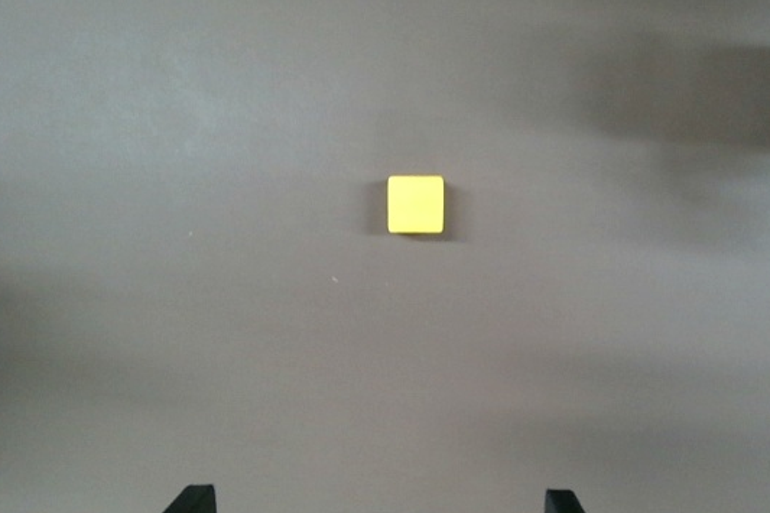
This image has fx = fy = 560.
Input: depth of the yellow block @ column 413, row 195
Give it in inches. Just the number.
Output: 19.9
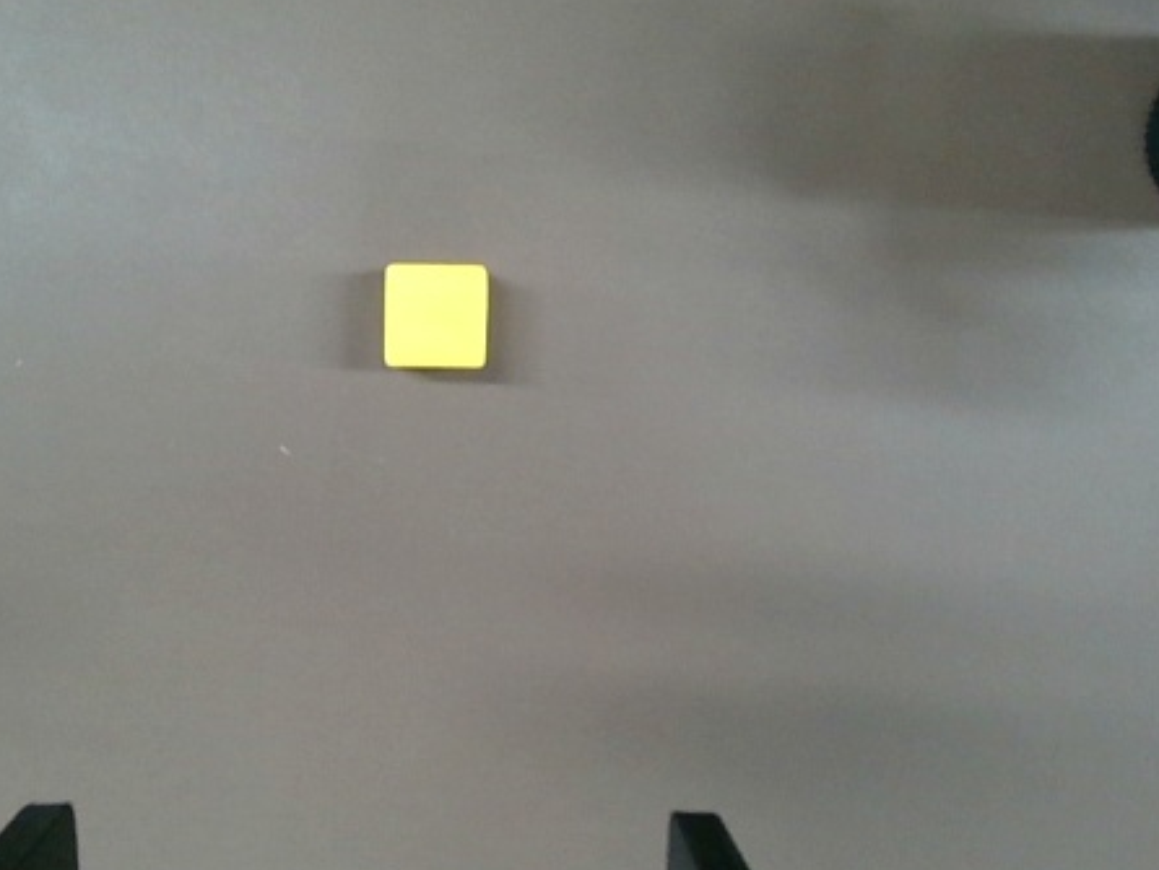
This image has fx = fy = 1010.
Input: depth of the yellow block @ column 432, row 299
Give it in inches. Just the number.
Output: 19.3
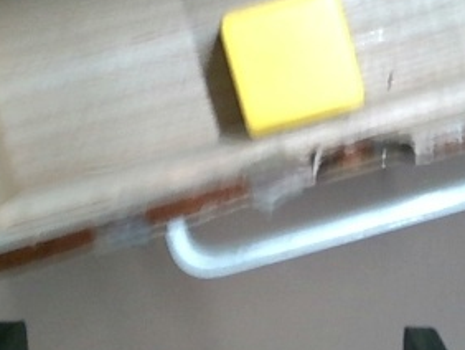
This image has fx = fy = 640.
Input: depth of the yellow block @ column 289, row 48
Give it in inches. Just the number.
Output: 10.1
